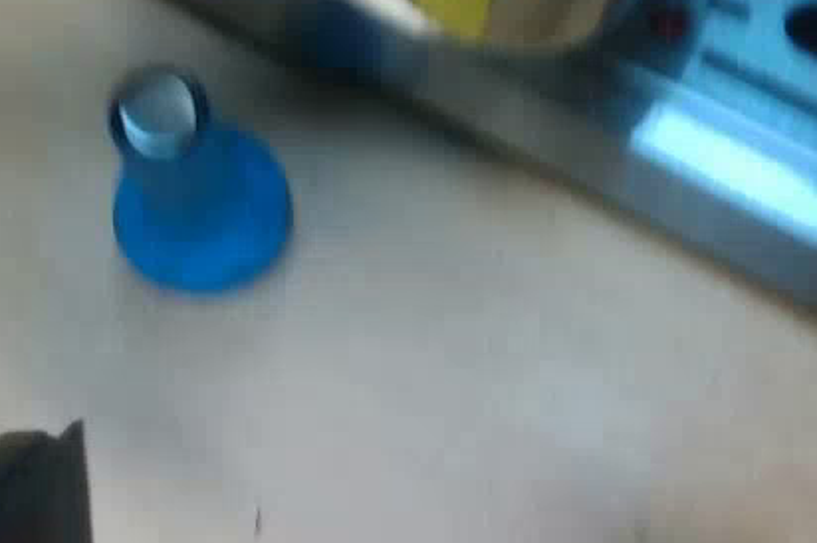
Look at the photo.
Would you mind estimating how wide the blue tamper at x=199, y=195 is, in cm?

roughly 4.7 cm

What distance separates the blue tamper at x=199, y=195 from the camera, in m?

The camera is 0.314 m from the blue tamper at x=199, y=195.

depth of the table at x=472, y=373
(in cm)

I'd say 34.1 cm.

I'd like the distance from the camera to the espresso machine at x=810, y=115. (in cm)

I'd estimate 30.5 cm.

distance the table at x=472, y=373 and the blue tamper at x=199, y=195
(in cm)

9.1 cm or so.

